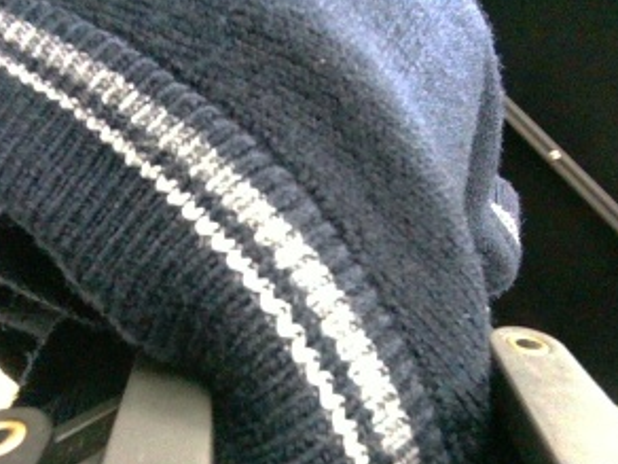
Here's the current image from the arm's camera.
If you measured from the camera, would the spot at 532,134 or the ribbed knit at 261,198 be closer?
That would be the ribbed knit at 261,198.
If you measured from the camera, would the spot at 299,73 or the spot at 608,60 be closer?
That would be the spot at 299,73.
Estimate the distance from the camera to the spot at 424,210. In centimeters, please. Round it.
Roughly 7 centimeters from the viewpoint.
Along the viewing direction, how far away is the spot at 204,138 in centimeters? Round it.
It's roughly 6 centimeters from the lens.
